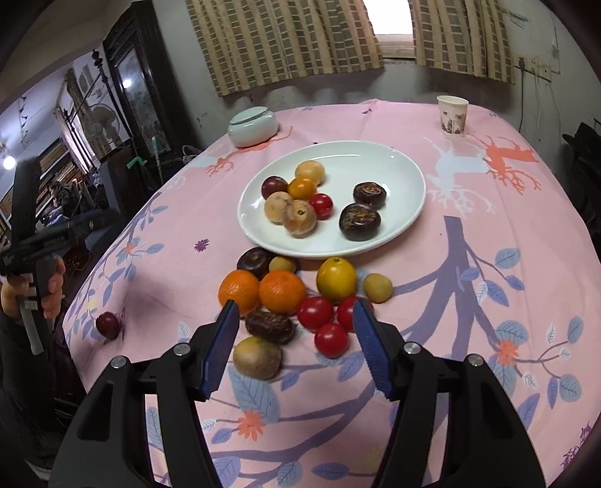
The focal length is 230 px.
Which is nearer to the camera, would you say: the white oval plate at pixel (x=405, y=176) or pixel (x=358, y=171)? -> That's the white oval plate at pixel (x=405, y=176).
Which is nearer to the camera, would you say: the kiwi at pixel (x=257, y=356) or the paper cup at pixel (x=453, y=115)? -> That's the kiwi.
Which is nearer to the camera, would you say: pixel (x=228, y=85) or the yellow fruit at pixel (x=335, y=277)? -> That's the yellow fruit at pixel (x=335, y=277).
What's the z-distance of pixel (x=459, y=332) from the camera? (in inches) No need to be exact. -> 6 in, roughly.
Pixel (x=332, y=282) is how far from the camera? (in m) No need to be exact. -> Roughly 0.20 m.
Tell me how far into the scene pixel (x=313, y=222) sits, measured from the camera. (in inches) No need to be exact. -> It's about 11 in away.
